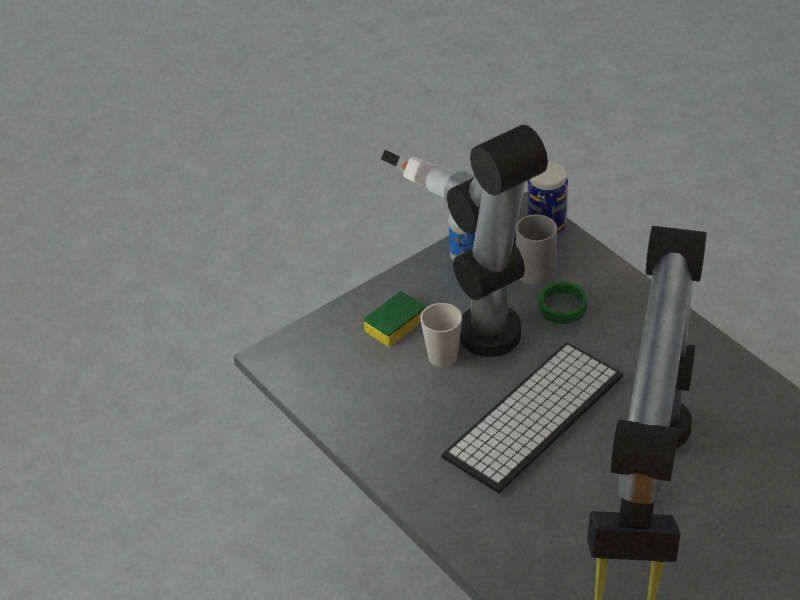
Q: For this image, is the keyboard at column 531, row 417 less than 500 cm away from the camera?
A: Yes
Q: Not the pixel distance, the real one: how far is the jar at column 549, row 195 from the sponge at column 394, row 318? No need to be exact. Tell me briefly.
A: Around 41 cm.
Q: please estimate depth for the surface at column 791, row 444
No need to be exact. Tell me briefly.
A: That's 290 cm.
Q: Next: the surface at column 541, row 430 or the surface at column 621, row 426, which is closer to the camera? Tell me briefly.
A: I'd say the surface at column 621, row 426.
